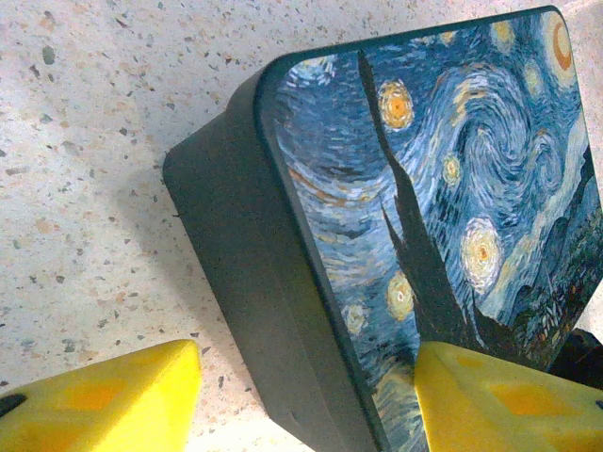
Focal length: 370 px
(1) From this vantage point, how far off is the point at (107,325)? A rough figure will do. Don't use digits.
Solution: one hundred eighteen millimetres
(2) Next: depth of the point at (494,260) minus depth of the point at (416,269). A rough figure will do. Don't use digits.
Solution: twenty-three millimetres
(3) If you measured straight from the point at (329,153) to the point at (324,411) with a ruler, what would you get? A rough figure will do. Don't use digits.
Solution: sixty-nine millimetres
(4) What is the distance between the point at (416,269) and the point at (356,20), measured point to point? A rough figure will do. Don't use digits.
Solution: one hundred fifty-six millimetres
